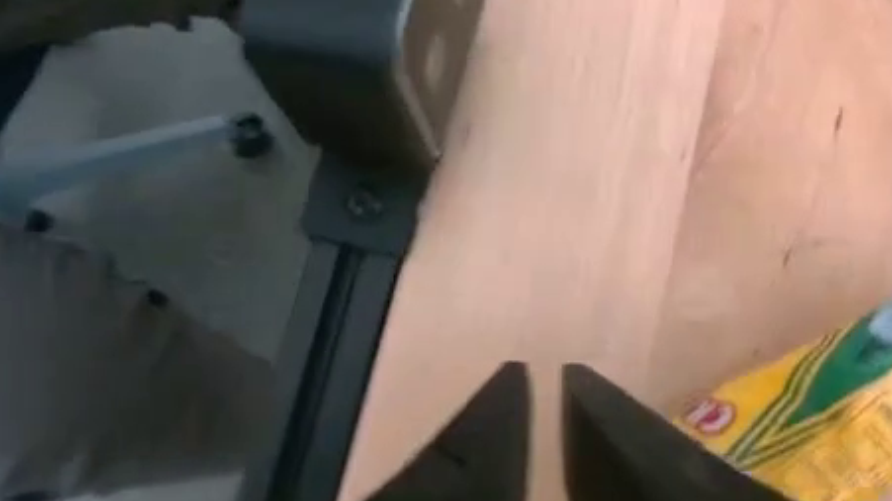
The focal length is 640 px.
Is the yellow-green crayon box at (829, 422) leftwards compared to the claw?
no
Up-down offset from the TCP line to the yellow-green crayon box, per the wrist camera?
The yellow-green crayon box is 0.005 m down.
